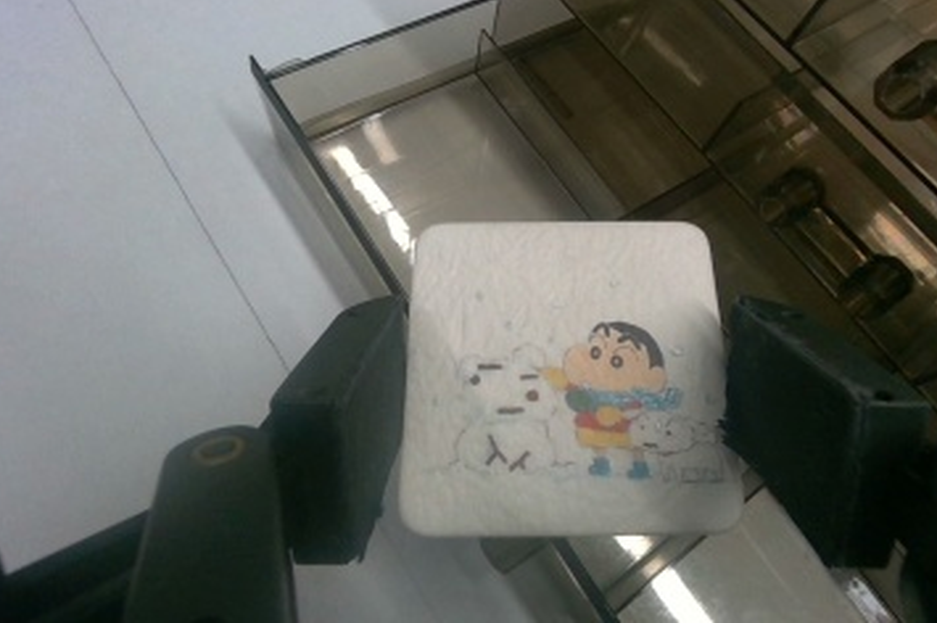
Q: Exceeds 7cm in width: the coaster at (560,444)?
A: No
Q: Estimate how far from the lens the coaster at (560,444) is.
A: 3.3in
